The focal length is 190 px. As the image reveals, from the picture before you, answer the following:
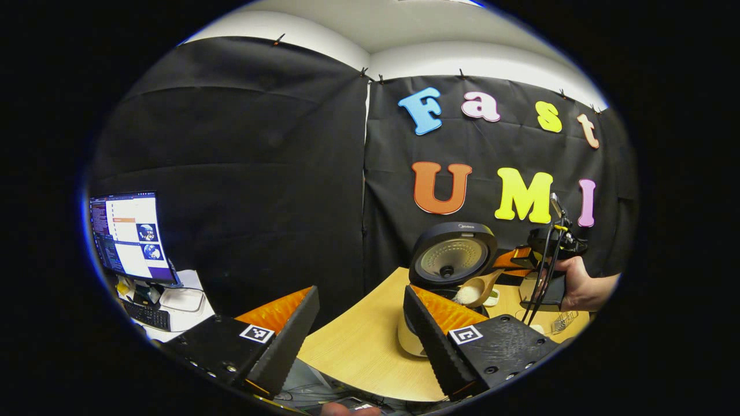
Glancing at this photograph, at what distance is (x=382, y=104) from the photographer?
3.355ft

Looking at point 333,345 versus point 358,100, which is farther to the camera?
point 358,100

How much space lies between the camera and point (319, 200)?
34.31 inches

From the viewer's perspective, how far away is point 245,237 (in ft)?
2.05

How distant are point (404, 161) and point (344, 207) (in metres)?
0.45

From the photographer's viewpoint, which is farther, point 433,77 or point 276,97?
point 433,77

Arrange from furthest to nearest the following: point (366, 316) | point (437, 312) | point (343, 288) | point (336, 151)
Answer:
point (343, 288), point (336, 151), point (366, 316), point (437, 312)

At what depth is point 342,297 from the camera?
102.2 cm

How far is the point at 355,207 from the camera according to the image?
3.409 feet

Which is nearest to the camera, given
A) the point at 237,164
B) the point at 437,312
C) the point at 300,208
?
the point at 437,312

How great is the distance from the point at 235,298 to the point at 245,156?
2.296 feet

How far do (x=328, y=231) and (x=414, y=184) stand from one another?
541 mm

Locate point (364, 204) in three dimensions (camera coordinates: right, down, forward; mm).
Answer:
(-26, -29, 1084)

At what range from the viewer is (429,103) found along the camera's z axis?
897mm

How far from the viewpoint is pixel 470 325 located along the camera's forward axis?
75mm

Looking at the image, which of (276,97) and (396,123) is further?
(396,123)

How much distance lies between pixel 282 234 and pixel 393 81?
1.29m

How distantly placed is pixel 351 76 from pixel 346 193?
879 millimetres

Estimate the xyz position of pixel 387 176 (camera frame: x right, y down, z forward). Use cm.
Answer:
(10.7, -21.2, 103.3)

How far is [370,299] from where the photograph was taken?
625mm

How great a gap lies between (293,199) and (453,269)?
696 millimetres

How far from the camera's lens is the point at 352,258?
1.06 meters

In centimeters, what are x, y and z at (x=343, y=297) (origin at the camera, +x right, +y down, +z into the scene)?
(-15.8, 63.1, 102.6)
